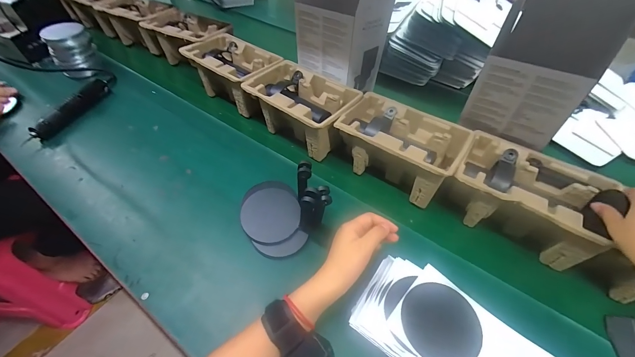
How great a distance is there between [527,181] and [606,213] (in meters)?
0.11

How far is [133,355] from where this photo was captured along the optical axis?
938 mm

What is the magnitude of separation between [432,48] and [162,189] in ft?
2.35

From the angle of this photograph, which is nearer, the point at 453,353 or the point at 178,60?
the point at 453,353

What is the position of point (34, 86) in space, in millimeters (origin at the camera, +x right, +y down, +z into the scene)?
(-757, -245, 740)

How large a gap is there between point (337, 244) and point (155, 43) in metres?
0.84

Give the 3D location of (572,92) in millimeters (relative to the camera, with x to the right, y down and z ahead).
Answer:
(384, -130, 417)

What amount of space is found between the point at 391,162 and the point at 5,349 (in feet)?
4.92

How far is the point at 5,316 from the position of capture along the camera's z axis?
37.27 inches

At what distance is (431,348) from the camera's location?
337 mm

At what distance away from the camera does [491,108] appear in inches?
19.34

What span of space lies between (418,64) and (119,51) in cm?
108.6

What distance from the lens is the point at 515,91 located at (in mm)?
458

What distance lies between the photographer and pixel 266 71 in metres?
0.63

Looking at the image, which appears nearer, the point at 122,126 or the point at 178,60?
the point at 122,126

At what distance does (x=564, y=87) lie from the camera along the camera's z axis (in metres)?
0.42

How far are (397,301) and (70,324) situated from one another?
4.381ft

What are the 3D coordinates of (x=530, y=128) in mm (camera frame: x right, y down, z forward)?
(367, -86, 477)

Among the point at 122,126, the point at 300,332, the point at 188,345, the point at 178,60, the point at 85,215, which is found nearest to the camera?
the point at 300,332

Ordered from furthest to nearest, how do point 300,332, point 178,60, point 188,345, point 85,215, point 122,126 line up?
point 178,60, point 122,126, point 85,215, point 188,345, point 300,332

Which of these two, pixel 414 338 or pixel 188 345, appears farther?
pixel 188 345

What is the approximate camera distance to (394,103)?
1.841 ft

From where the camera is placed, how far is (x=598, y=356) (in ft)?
1.17
